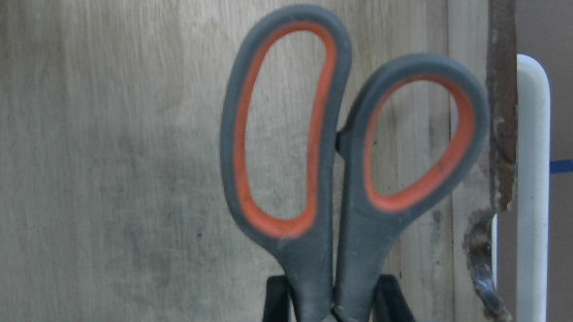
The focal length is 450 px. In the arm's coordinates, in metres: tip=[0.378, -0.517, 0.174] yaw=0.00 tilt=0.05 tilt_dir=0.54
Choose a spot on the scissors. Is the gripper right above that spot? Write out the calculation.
Scissors: pixel (331, 312)
Going straight down, the gripper lands at: (331, 302)
Error right in the image ≈ -0.002 m
Error up in the image ≈ 0.002 m
Image right, in the arm's axes = (cos(yaw), sin(yaw)) = (cos(0.00), sin(0.00)) = (1.000, 0.000)
Image up, in the arm's axes = (-sin(yaw), cos(yaw)) = (0.000, 1.000)
Move = error right × image right + error up × image up = -0.002 × (1.000, 0.000) + 0.002 × (0.000, 1.000) = (-0.002, 0.002) m
Goal = tip + move = (0.378, -0.517) + (-0.002, 0.002) = (0.376, -0.515) m
Length of the move = √((-0.002)² + 0.002²) = 0.003 m
Lined up (within 0.02 m)? 0.003 < 0.02, so yes
